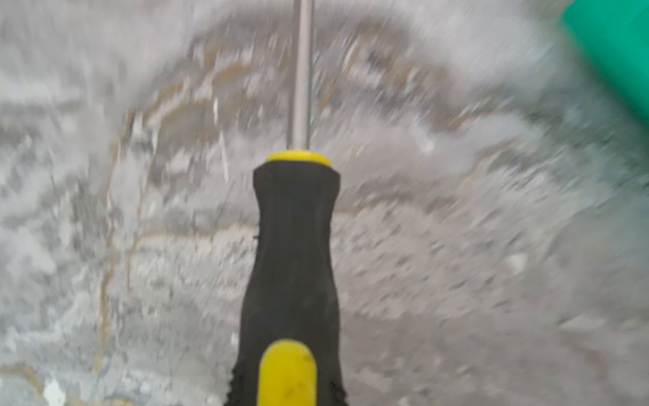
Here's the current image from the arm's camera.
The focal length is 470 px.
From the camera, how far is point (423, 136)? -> 16.8 cm
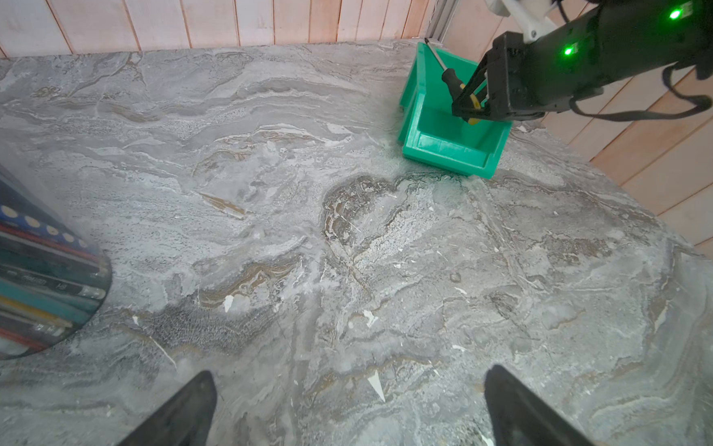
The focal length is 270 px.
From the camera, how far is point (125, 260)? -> 21.5 cm
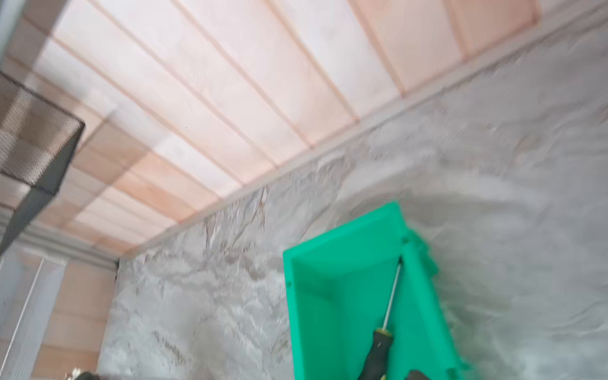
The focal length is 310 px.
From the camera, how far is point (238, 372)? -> 38.4 cm
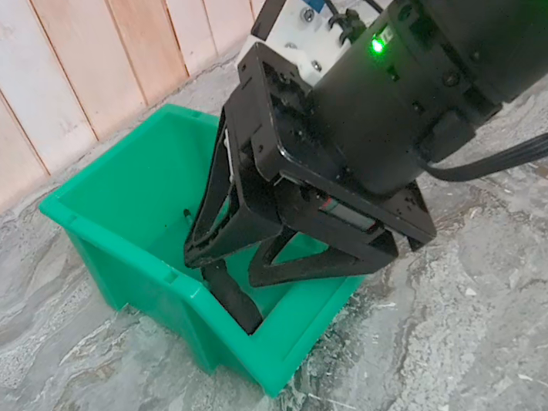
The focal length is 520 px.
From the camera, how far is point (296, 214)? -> 21.3 cm
